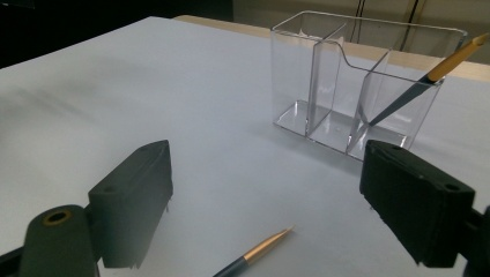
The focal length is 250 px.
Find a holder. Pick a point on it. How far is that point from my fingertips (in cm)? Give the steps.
Where the fingertips would meet: pixel (264, 152), depth: about 11.2 cm
Holder: pixel (331, 96), depth: about 20.5 cm
Forward = object depth - fingertip depth = 20.5 - 11.2 = 9.3 cm
Right of the fingertips: about 6.2 cm
Down from the fingertips: about -4.0 cm
Straight-line distance = sqrt(forward^2 + right^2 + down^2) = sqrt(9.3^2 + 6.2^2 + (-4.0)^2) = 11.9 cm
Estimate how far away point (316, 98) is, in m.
0.216
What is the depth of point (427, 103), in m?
0.161
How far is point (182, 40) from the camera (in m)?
0.494
